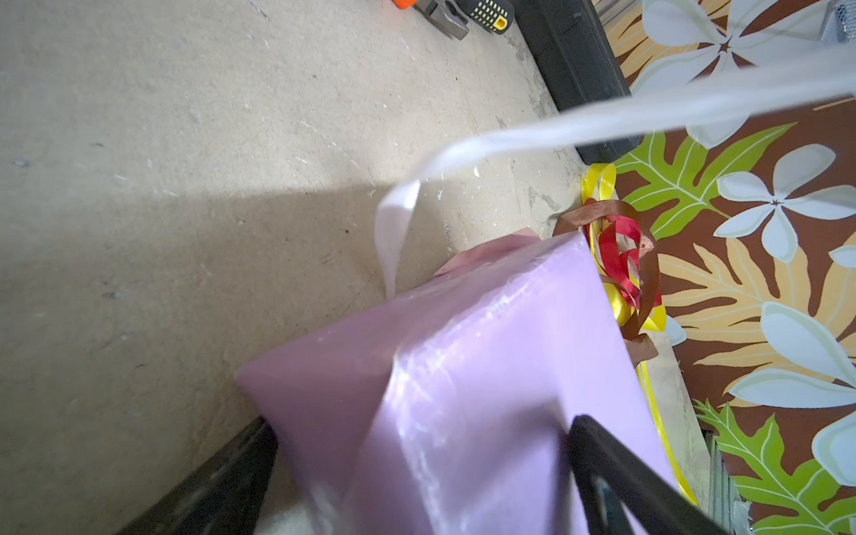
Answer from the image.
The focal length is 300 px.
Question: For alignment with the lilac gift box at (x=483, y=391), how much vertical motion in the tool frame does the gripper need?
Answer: 3 cm up

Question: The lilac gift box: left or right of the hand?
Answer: Right

